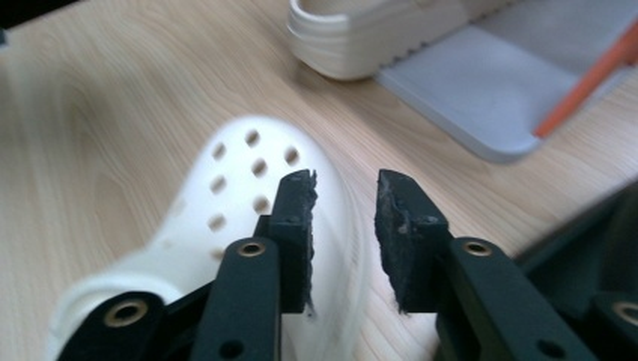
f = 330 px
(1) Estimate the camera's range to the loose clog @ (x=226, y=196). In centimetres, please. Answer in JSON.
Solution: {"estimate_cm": 15.1}
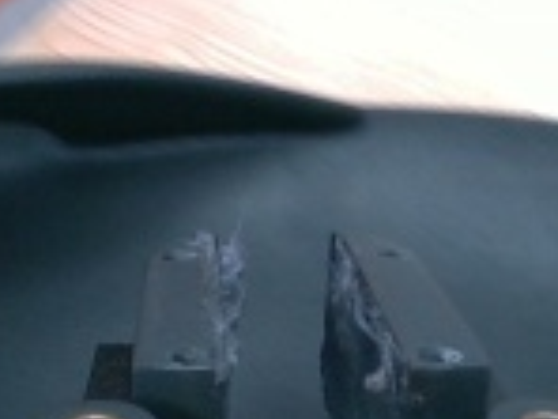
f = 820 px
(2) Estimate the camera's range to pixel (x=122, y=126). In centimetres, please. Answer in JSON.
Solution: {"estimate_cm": 14.8}
